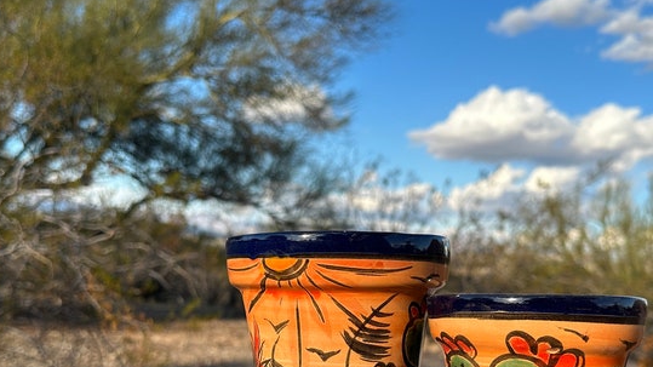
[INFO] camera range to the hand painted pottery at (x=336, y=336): 59.8 cm
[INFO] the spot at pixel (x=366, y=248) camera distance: 58.6 cm
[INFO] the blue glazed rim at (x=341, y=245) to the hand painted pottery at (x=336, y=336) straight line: 4.7 cm
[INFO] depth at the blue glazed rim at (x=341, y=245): 58.5 cm
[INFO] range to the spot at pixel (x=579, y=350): 54.3 cm
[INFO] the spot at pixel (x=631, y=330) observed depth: 54.8 cm
